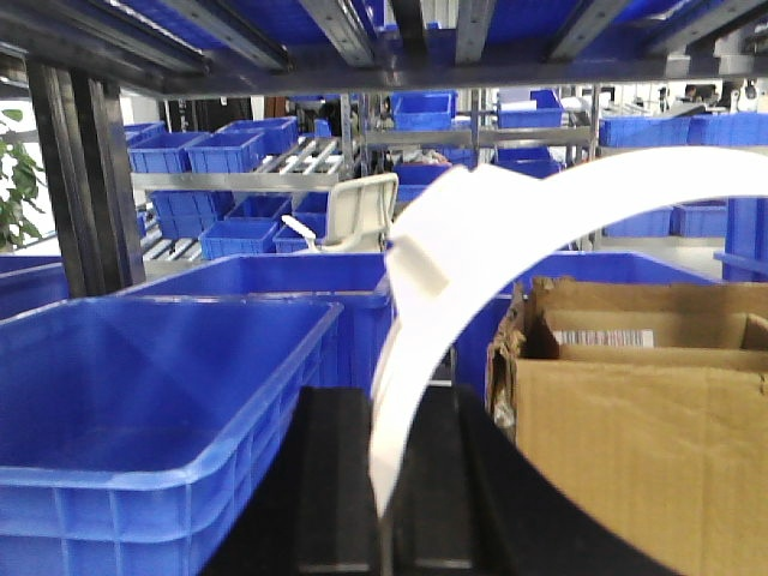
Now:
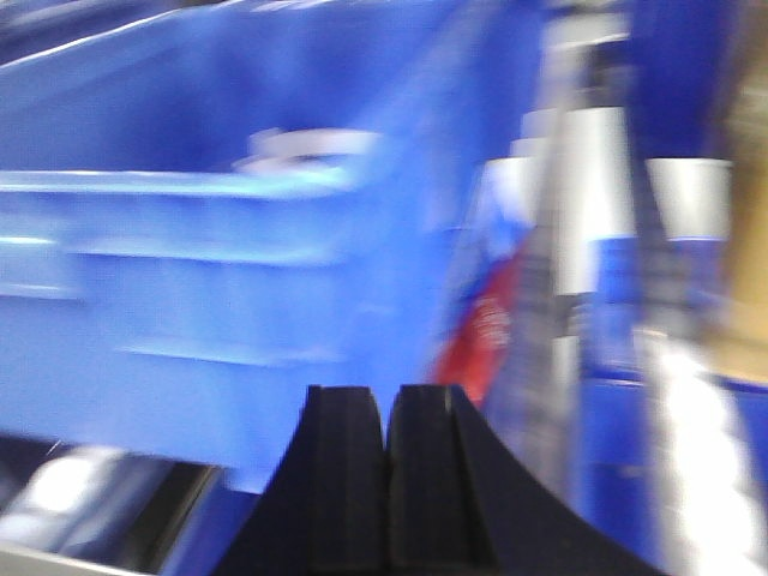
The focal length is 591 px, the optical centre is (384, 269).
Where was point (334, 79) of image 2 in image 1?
[210, 361]
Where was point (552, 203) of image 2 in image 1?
hidden
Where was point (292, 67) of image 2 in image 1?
[173, 351]
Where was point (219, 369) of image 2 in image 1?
out of view
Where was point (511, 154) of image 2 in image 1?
hidden
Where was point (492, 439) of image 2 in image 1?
on the gripper
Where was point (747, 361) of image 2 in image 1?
out of view
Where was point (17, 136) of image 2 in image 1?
out of view
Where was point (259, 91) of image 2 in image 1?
[140, 370]
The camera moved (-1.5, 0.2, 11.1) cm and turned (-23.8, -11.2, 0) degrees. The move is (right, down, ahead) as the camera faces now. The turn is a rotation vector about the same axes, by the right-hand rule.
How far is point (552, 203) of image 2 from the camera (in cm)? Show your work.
Match in image 1: hidden, so can't triangulate
Depth by eye ~ 60.7 cm
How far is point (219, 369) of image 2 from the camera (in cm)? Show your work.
Match in image 1: out of view, so can't triangulate
Depth by eye ~ 25.4 cm
